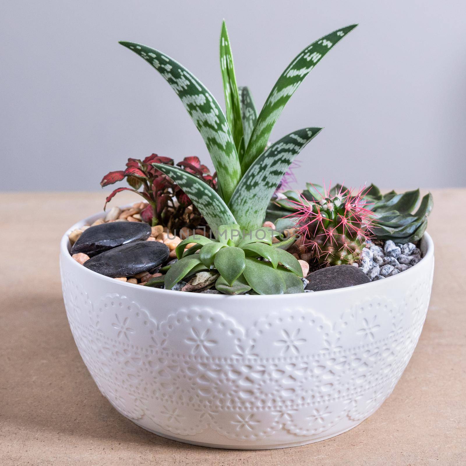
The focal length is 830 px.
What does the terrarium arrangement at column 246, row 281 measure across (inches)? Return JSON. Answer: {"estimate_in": 7.8}
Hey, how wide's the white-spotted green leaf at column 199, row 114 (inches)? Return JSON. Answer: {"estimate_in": 0.7}
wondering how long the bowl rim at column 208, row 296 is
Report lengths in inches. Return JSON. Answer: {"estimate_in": 7.4}
